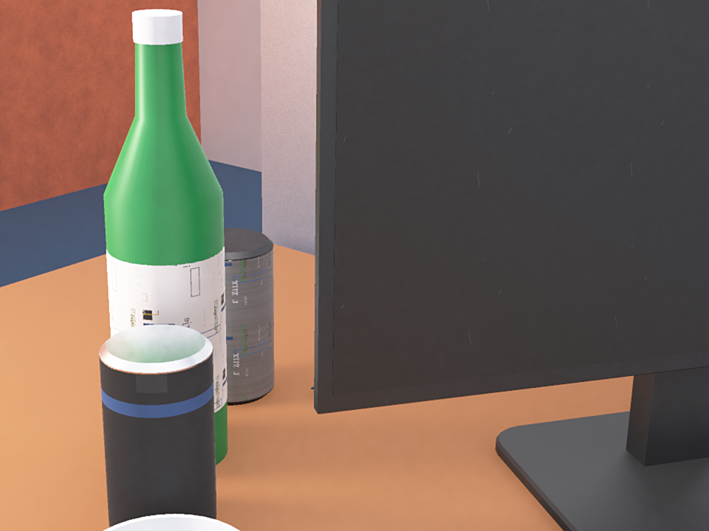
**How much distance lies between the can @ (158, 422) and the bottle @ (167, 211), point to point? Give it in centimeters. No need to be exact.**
They're about 13 cm apart.

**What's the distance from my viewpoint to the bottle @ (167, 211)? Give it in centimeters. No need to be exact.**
Close to 73 cm.

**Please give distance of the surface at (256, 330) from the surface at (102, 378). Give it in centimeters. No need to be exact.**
It comes to 21 cm.

